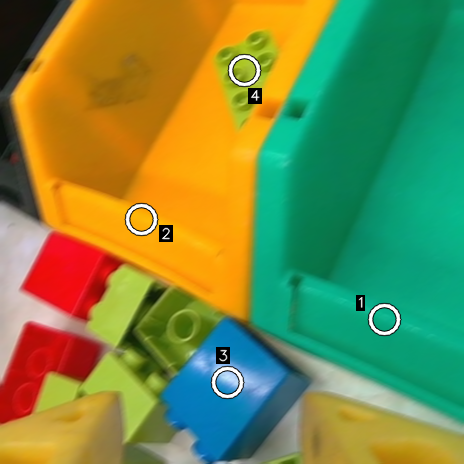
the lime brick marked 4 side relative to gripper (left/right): Right.
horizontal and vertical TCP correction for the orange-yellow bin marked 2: 2.8 centimetres left, then 0.0 centimetres up.
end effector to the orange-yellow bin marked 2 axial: 10.2 centimetres.
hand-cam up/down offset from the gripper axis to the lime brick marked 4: 5.1 centimetres up.
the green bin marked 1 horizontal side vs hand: Right.
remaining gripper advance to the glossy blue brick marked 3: 5.4 centimetres.
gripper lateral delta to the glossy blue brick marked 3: 0.6 centimetres right.
